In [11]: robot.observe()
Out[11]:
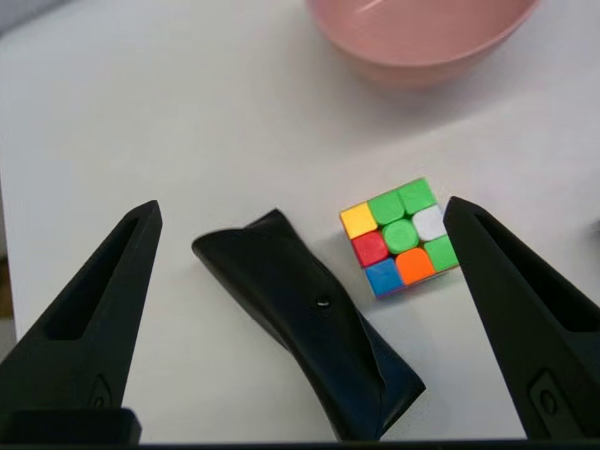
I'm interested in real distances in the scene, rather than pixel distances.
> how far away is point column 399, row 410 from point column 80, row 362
9.0 inches.
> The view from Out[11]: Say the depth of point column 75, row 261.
13.4 inches.
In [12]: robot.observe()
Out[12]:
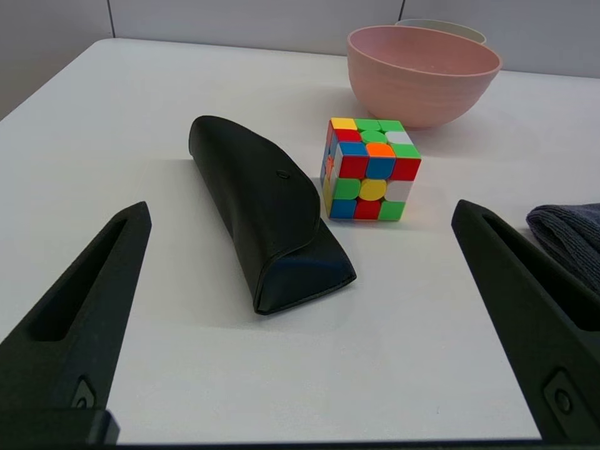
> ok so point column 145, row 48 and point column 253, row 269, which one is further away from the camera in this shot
Point column 145, row 48.
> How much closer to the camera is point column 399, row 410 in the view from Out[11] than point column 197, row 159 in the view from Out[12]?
2.7 inches.
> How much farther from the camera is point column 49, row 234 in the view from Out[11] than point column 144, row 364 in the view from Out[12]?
6.0 inches.
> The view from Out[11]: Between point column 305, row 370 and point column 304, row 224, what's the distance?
4.2 inches.
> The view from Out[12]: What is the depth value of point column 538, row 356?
3.4 inches.
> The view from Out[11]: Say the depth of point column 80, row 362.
2.7 inches.
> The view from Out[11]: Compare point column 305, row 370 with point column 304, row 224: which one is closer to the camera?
Point column 305, row 370.
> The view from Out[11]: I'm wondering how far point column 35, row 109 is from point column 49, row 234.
5.2 inches.
